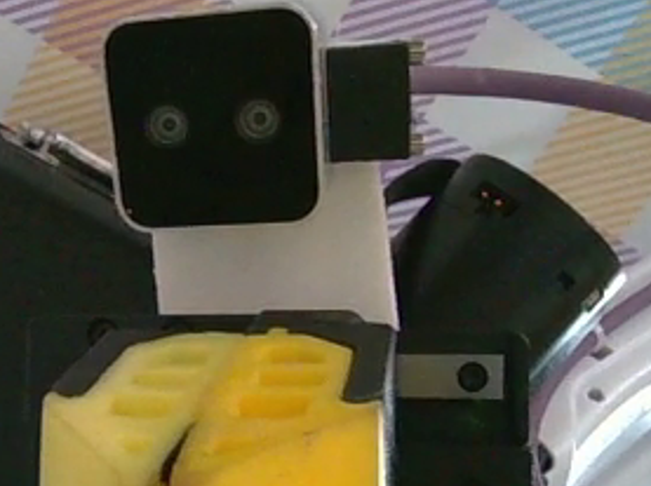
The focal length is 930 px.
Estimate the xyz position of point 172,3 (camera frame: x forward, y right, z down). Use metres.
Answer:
(0.659, -0.108, -0.168)

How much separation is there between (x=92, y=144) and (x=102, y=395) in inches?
22.20

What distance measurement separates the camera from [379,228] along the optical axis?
0.632ft

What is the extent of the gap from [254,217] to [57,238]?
1.031 ft

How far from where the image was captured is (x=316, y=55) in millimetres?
182

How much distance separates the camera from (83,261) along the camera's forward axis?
1.584ft

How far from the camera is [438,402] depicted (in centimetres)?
18.9

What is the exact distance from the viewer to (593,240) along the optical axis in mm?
282

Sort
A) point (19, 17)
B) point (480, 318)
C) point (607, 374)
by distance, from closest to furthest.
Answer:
point (480, 318), point (607, 374), point (19, 17)

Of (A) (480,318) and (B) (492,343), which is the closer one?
(B) (492,343)

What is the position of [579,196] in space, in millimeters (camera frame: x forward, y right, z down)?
(742, 188, -33)

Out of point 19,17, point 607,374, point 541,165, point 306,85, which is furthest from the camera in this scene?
point 541,165

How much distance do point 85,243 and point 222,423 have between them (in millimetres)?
377

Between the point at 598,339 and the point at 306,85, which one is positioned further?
the point at 598,339

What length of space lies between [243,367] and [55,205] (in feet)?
1.157

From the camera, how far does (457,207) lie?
0.272 meters

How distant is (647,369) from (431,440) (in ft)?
0.660

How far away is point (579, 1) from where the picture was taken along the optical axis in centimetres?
70.6

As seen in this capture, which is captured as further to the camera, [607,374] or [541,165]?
[541,165]

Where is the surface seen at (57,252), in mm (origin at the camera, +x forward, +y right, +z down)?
(478, -142, 4)

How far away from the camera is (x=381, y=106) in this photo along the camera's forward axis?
0.187 meters

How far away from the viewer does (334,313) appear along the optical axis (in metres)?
0.193

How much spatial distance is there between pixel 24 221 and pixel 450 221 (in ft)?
0.909
